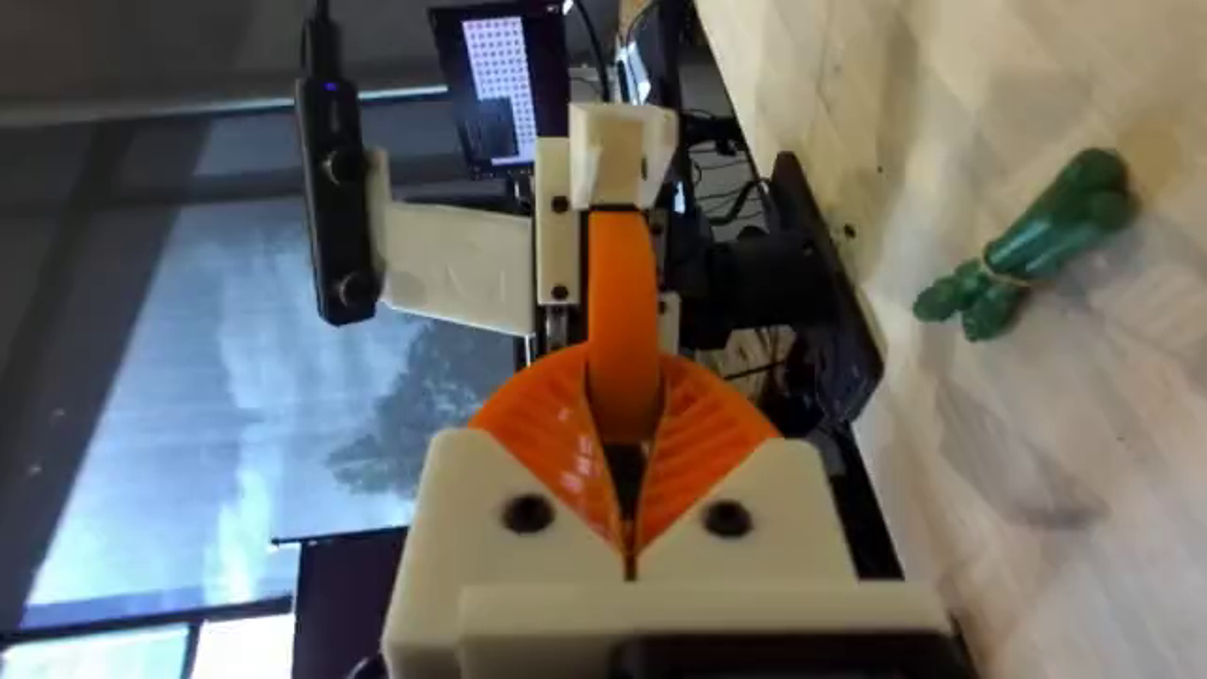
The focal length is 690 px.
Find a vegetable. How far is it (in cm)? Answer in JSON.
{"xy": [1028, 236], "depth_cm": 24.0}
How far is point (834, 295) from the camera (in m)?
0.446
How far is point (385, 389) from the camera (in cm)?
245.7
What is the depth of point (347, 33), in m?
2.858
